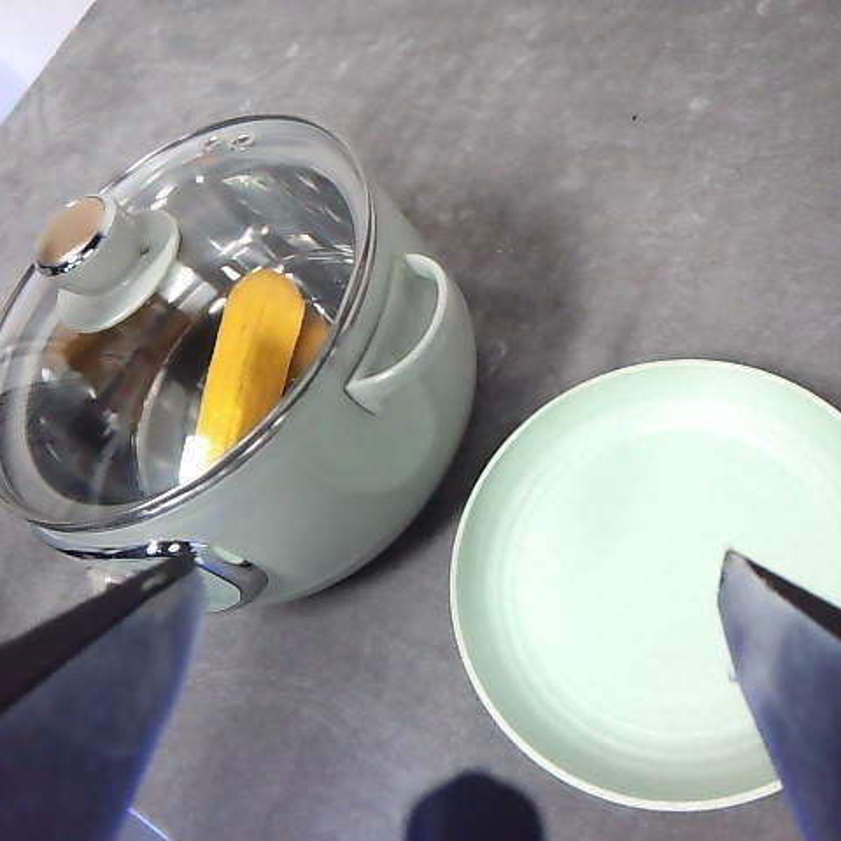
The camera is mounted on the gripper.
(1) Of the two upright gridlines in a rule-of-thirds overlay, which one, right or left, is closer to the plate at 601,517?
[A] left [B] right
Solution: B
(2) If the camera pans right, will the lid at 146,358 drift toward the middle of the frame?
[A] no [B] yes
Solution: A
